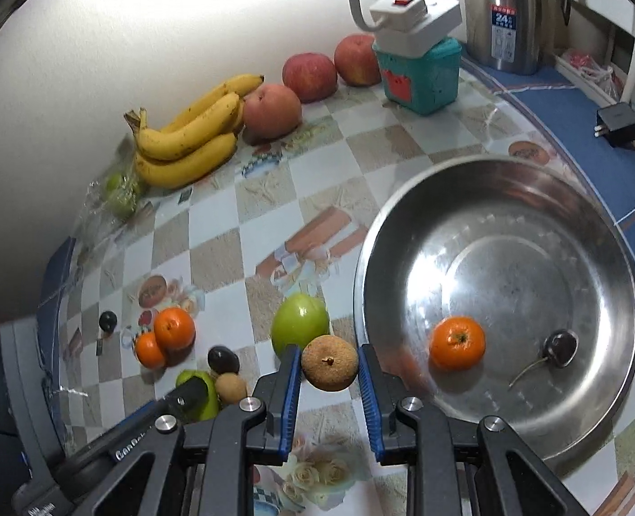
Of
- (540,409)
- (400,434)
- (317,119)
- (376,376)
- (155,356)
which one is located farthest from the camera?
(317,119)

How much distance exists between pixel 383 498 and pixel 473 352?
0.121m

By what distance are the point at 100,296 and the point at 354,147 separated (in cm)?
40.5

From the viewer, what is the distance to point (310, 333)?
0.572 ft

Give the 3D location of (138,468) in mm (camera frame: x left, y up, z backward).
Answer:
(46, -51, -43)

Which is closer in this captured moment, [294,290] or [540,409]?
[540,409]

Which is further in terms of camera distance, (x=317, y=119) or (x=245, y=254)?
(x=317, y=119)

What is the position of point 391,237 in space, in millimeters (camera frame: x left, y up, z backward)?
(-53, 15, -193)

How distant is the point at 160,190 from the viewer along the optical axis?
37.3 centimetres

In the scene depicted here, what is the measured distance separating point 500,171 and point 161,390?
375 millimetres

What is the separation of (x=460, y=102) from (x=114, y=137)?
21.83 inches

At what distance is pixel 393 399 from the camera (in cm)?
7.8

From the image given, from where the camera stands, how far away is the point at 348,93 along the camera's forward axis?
0.332m

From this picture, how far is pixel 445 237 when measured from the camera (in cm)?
20.3

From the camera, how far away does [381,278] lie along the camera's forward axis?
0.185m

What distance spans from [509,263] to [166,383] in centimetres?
32.8

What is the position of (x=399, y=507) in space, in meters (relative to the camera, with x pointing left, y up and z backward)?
(-0.056, -0.171, -0.126)

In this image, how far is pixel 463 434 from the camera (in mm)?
60

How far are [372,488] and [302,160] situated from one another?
307mm

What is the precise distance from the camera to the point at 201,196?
12.43 inches

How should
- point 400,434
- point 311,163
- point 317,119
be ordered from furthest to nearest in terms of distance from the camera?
1. point 317,119
2. point 311,163
3. point 400,434

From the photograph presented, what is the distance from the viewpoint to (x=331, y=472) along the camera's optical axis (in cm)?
15.3

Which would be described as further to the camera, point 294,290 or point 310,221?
point 310,221
